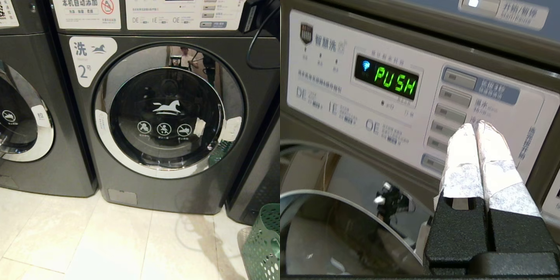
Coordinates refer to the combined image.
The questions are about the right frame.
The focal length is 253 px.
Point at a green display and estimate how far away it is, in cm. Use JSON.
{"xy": [396, 81], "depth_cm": 23.2}
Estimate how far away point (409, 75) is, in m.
0.225
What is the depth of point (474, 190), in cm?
8.6
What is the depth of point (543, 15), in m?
0.173
